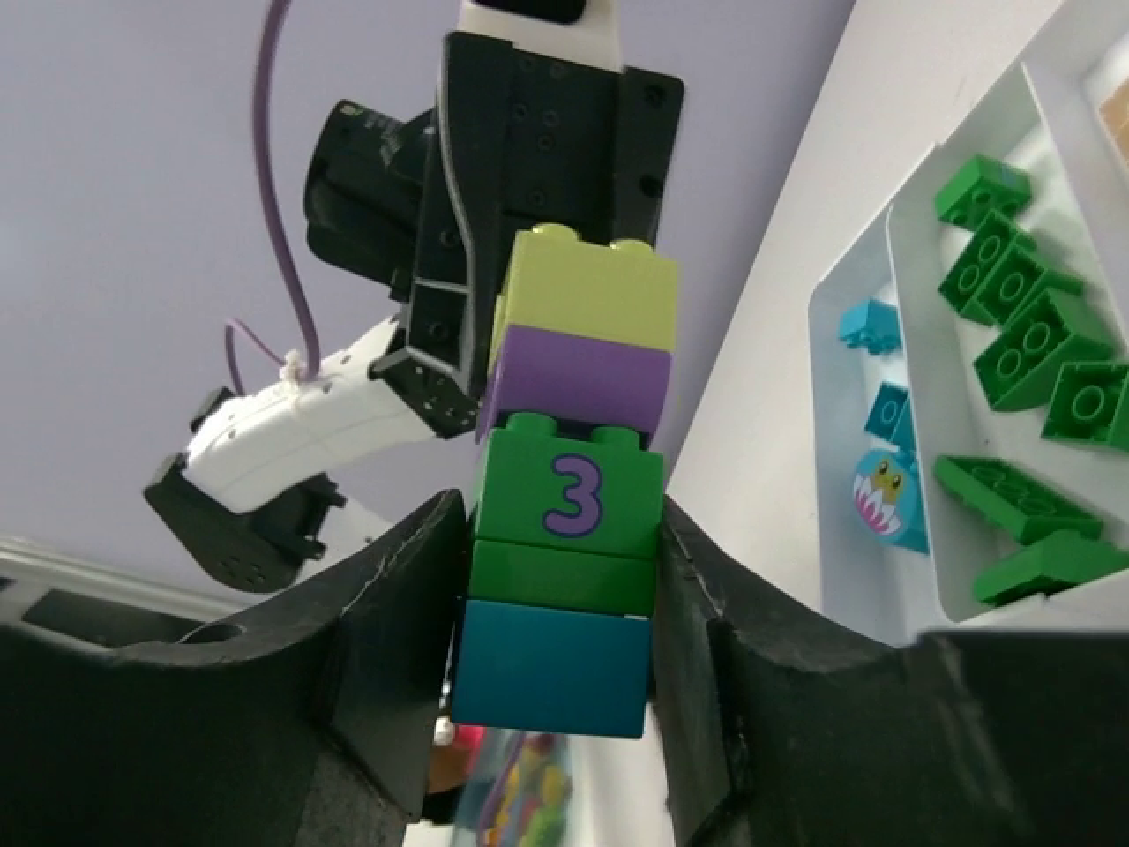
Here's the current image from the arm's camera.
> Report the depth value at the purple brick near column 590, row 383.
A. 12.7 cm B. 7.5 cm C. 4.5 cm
A
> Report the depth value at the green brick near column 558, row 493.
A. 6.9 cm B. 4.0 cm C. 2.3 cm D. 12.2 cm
D
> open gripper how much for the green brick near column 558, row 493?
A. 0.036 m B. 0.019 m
B
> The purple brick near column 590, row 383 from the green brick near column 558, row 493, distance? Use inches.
0.8 in.
